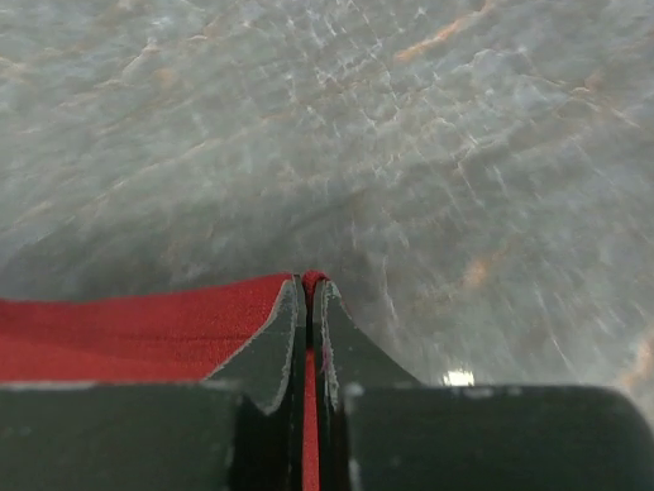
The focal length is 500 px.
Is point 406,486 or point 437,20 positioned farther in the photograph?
point 437,20

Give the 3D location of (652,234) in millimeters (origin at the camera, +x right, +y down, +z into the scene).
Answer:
(212, -7, 323)

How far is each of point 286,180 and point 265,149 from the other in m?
0.030

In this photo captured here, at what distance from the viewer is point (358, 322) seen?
34.2 centimetres

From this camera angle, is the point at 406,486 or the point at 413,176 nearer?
the point at 406,486

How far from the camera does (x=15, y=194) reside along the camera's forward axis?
15.51 inches

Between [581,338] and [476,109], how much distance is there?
6.67 inches

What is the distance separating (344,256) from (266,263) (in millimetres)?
57

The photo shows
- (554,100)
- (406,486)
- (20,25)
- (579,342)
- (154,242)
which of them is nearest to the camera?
(406,486)

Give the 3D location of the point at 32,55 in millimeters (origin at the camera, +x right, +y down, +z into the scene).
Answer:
(-254, -164, 412)

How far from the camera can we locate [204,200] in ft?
1.213

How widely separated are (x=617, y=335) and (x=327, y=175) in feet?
0.718

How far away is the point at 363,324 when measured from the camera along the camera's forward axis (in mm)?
341

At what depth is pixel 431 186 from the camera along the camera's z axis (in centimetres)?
34.7

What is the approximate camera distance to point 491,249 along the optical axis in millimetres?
336

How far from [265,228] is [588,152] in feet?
0.757

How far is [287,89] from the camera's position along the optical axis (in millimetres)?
373

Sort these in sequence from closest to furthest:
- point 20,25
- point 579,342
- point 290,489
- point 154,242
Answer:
point 290,489 < point 579,342 < point 154,242 < point 20,25

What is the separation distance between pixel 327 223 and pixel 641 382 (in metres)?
0.225

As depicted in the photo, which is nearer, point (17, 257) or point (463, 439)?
point (463, 439)

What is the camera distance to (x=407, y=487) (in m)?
0.031

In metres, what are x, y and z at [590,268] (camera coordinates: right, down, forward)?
(0.172, 0.015, 0.326)

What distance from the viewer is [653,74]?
1.105ft
